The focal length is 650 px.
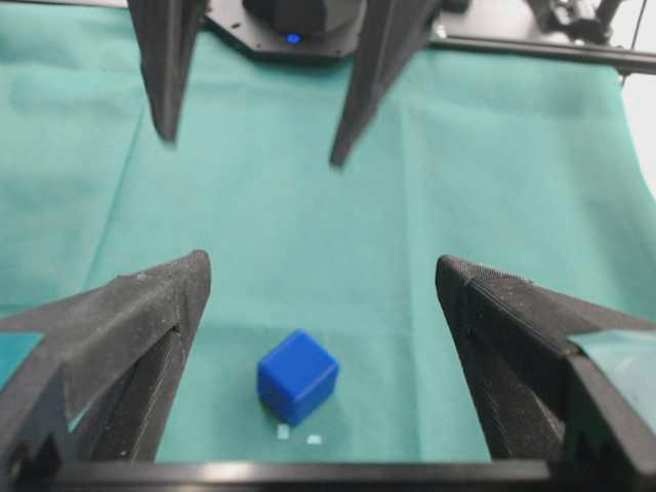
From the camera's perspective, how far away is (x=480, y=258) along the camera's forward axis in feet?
1.686

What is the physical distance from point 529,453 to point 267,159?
0.458 m

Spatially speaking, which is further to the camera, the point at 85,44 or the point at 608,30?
the point at 608,30

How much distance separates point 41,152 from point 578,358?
1.737 feet

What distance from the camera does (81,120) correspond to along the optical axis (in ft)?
1.866

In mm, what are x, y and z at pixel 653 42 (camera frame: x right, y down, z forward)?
(371, -221, 714)

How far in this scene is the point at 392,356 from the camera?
0.454 metres

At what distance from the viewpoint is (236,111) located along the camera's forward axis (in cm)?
59.2

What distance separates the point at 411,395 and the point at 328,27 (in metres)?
0.376

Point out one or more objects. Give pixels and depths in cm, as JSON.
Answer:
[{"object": "block", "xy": [296, 376], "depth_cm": 39.1}]

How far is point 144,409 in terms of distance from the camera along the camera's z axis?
0.129m

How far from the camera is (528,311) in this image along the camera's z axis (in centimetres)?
11.5

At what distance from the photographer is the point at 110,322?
0.106 meters

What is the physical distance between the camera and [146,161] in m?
0.546

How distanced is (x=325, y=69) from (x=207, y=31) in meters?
0.127

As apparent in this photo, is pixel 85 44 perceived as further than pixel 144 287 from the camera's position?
Yes

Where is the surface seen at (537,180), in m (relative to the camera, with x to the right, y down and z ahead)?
(0.194, -0.054, 0.573)

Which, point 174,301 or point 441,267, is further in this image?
point 441,267
